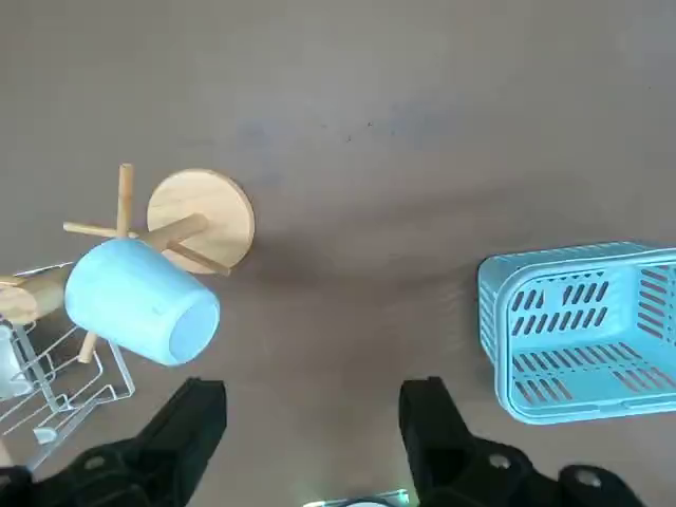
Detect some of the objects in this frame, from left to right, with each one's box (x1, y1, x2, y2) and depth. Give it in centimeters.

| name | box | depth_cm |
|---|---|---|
| white wire dish rack | [0, 316, 135, 471] | 62.6 |
| light blue cup | [64, 239, 220, 365] | 26.7 |
| light blue plastic basket | [478, 242, 676, 425] | 62.0 |

